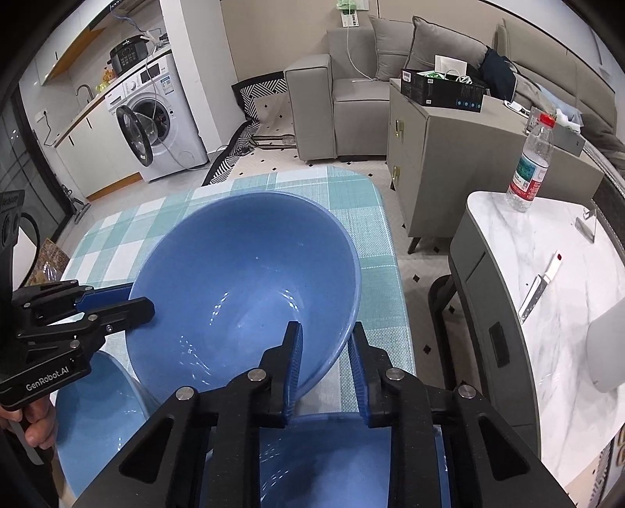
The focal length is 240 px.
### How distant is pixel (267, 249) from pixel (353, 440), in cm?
About 15.8 centimetres.

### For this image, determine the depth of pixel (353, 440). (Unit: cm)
Looks like 9.9 centimetres.

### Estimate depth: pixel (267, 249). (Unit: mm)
Roughly 200 millimetres.

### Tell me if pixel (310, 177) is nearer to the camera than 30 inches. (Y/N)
Y

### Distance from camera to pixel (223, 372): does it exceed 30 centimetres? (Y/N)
N

